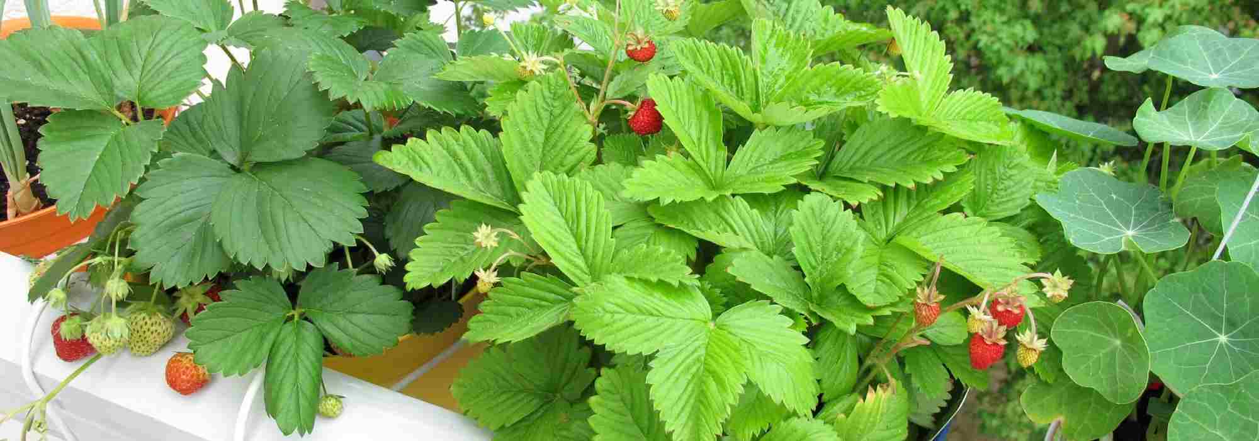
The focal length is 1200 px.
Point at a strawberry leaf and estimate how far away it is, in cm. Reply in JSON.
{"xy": [292, 206], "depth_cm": 58.8}
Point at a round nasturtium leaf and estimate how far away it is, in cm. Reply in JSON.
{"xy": [1113, 213], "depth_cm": 60.0}
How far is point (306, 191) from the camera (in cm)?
59.5
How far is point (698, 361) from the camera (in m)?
0.500
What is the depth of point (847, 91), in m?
0.568
